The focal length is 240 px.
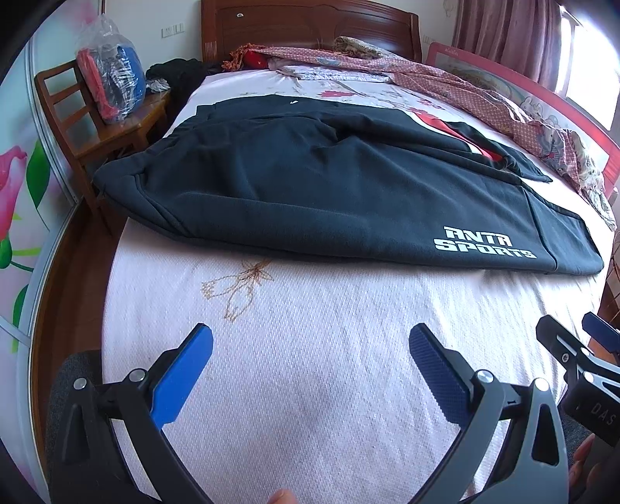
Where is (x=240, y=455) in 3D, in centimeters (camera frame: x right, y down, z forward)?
(-3.5, 9.9, 8.8)

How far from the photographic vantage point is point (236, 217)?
15.9cm

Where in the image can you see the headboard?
[302, 27]

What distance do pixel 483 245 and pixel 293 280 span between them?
17.3cm

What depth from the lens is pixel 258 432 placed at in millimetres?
97

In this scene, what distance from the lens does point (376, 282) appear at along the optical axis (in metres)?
0.159

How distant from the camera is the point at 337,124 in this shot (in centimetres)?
26.6

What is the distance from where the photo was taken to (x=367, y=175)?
0.230m

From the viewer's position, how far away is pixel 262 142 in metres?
0.226

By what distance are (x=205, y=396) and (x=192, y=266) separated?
92 mm

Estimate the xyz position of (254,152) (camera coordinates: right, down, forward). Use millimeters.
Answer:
(-55, -109, 219)

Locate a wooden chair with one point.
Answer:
(97, 116)

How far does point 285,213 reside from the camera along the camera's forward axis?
166 millimetres

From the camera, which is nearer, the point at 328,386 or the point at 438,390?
the point at 438,390

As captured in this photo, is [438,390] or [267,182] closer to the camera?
[438,390]

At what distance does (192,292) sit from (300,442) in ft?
0.374

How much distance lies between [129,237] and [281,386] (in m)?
0.183

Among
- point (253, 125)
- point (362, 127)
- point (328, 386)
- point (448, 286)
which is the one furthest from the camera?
point (362, 127)

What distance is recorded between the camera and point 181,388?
0.237ft
